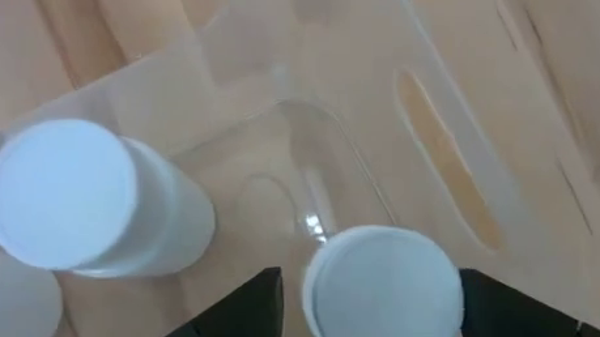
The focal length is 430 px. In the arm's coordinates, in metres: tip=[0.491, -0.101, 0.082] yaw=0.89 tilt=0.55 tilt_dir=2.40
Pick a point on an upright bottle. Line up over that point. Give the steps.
Upright bottle: at (382, 299)
Spot straight below the gripper: (372, 287)
Offset right in the image ≈ 0.000 m
Offset up in the image ≈ -0.003 m
Image right, in the arm's axes = (cos(yaw), sin(yaw)) = (cos(0.89), sin(0.89)) = (0.629, 0.777)
Image up, in the arm's axes = (-sin(yaw), cos(yaw)) = (-0.777, 0.629)
Move = offset right * image right + offset up * image up = 0.000 * (0.629, 0.777) + (-0.003) * (-0.777, 0.629) = (0.002, -0.002) m
Goal = tip + move = (0.491, -0.101) + (0.002, -0.002) = (0.493, -0.103) m
Distance to move = sqrt(0.002^2 + (-0.002)^2) = 0.003 m
Lined up before moving (within 0.02 m)? 0.003 < 0.02, so yes
